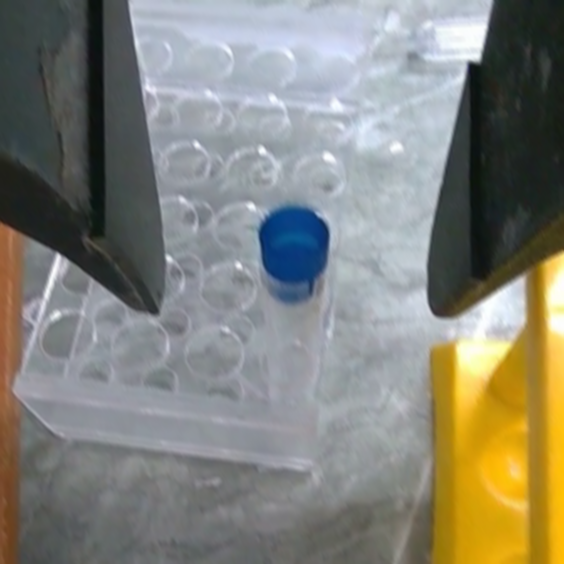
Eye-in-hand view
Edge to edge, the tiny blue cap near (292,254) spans 0.012 m.
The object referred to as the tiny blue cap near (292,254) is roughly 0.019 m long.
